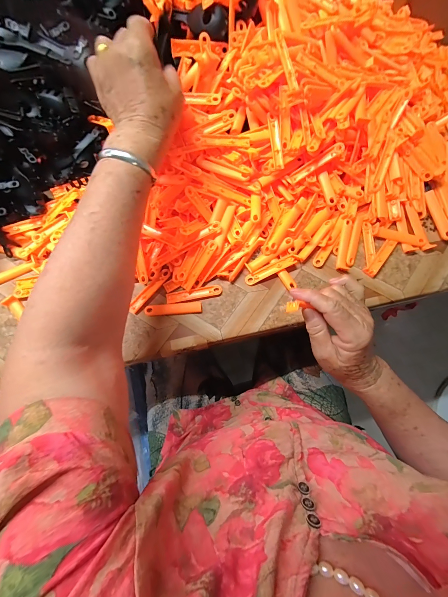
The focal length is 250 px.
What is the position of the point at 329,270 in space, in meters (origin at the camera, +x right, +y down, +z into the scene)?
(0.152, -0.040, 0.355)

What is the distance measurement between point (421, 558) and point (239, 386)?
1.415 ft

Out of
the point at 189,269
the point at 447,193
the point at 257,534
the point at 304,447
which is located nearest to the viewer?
the point at 257,534

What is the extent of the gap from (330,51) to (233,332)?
42.1 centimetres

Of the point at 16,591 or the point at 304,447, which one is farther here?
the point at 304,447

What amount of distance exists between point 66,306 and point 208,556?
21.1 cm

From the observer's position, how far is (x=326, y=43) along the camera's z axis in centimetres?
34.7

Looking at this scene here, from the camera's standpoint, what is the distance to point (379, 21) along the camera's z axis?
1.243ft

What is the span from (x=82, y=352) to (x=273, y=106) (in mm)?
372

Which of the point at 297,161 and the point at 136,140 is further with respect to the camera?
the point at 297,161

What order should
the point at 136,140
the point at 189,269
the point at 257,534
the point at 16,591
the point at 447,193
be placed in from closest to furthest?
the point at 16,591 → the point at 257,534 → the point at 136,140 → the point at 189,269 → the point at 447,193

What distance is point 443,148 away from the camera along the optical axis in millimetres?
387

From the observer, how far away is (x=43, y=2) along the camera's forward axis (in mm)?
314

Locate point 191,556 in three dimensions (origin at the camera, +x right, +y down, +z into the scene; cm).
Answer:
(-2.3, 18.1, 17.1)

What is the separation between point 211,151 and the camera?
0.346 metres

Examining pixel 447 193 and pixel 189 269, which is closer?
pixel 189 269

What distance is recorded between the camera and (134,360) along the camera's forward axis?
327 mm

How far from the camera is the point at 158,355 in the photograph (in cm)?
33.0

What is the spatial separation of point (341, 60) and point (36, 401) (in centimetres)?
54.3

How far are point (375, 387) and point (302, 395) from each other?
18.4cm

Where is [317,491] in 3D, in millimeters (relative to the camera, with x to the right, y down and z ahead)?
(89, 183, 232)

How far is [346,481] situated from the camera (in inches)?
9.12

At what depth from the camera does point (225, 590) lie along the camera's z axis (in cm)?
15.6
